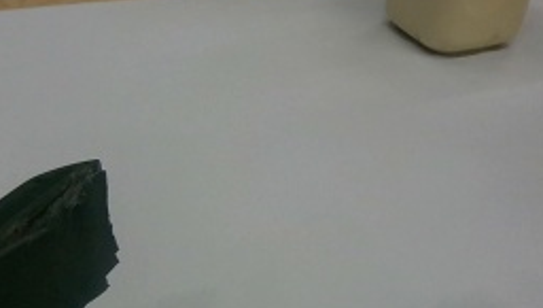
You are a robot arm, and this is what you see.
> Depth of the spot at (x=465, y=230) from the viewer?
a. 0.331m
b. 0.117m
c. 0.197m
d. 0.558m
c. 0.197m
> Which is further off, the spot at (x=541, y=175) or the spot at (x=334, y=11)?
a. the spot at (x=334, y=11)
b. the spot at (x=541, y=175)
a. the spot at (x=334, y=11)
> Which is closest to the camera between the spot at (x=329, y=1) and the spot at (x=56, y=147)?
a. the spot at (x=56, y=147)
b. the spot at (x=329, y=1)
a. the spot at (x=56, y=147)
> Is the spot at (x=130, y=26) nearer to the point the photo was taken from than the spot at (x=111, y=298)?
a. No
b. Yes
a. No
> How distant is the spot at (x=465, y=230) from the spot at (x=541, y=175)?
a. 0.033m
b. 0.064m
b. 0.064m
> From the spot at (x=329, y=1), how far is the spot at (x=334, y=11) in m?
0.026m.
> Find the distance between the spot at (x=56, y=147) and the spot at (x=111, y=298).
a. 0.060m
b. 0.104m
b. 0.104m
